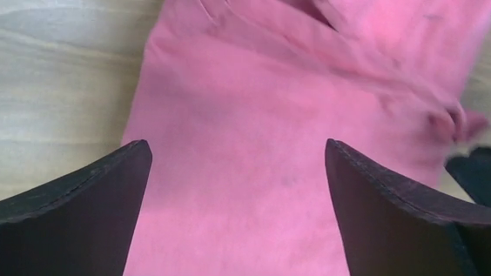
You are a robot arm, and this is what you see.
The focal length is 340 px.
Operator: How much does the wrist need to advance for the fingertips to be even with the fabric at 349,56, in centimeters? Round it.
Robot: Approx. 8cm
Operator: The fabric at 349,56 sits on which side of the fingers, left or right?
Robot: Right
